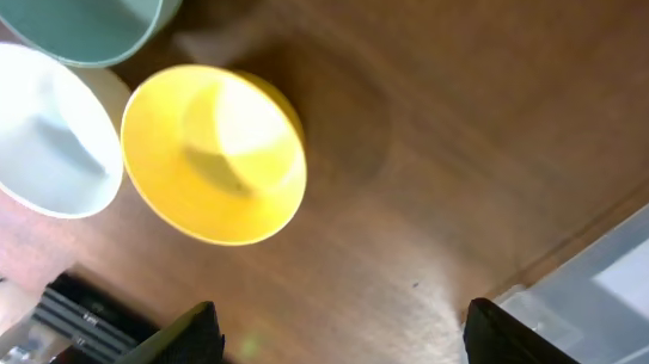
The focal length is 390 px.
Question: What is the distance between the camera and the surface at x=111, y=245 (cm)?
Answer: 36.2 centimeters.

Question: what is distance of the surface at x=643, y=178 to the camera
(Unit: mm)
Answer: 235 millimeters.

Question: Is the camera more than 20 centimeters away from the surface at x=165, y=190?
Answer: Yes.

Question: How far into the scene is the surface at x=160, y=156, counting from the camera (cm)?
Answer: 26.9 centimeters.

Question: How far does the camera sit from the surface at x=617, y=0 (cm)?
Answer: 19.9 centimeters.

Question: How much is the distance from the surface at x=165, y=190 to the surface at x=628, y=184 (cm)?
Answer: 30.8 centimeters.

